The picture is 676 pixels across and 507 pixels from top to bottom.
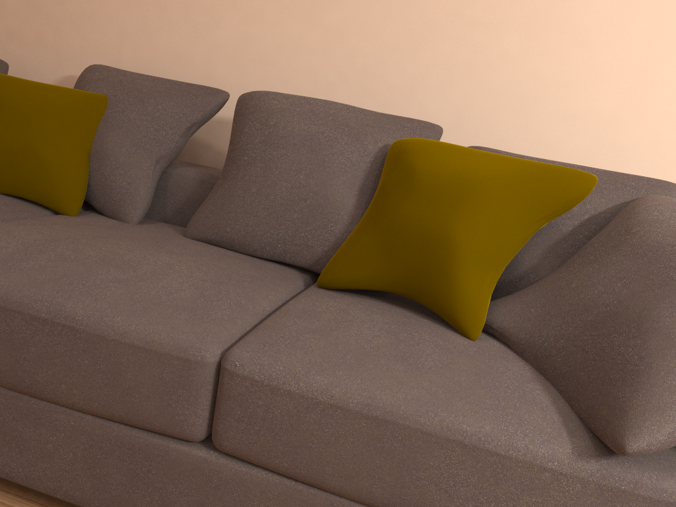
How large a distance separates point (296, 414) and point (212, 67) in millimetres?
1914

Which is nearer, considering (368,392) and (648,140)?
(368,392)

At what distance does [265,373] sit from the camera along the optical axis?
3.98 ft

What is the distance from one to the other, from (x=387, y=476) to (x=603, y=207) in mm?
1012

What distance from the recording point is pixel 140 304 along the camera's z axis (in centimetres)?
137

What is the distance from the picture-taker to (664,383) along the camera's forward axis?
1.06 m

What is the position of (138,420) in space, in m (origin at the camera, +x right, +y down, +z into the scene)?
(-0.45, 0.37, 1.31)

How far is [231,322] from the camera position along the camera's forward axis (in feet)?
4.53

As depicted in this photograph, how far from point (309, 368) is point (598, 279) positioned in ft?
2.30

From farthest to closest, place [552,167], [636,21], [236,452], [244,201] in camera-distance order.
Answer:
1. [636,21]
2. [244,201]
3. [552,167]
4. [236,452]

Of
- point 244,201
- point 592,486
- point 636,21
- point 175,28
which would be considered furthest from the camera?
point 175,28

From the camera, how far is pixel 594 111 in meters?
2.28

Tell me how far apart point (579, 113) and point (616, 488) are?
1634 millimetres

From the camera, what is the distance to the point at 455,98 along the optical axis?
2404 millimetres

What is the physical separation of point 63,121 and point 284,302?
1171 millimetres

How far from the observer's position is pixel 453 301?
150cm

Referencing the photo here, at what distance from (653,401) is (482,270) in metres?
0.55

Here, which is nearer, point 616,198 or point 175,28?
point 616,198

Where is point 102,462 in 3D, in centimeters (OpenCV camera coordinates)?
(-55, 49, 136)

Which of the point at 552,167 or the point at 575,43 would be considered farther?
the point at 575,43

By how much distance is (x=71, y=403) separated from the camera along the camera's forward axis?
4.42 ft

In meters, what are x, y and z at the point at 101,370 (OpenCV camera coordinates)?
(-0.53, 0.26, 1.31)

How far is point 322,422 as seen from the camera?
46.9 inches
